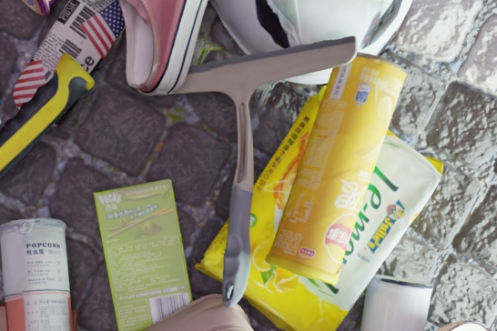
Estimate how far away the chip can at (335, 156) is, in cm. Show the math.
Edges: (375, 56), (300, 275)
Actual size across the line of sight ≈ 22.1 cm
Size in pixels = √((375 - 300)² + (275 - 56)²) = 231 px
Focal length ≈ 840 px
Depth = focal length · actual size / size in pixels = 840 · 22.1 / 231 = 80.4 cm
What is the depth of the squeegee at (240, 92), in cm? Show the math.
Edges: (353, 36), (226, 305)
Actual size across the line of sight ≈ 29.1 cm
Size in pixels = √((353 - 226)² + (305 - 36)²) = 297 px
Depth = focal length · actual size / size in pixels = 840 · 29.1 / 297 = 82.3 cm
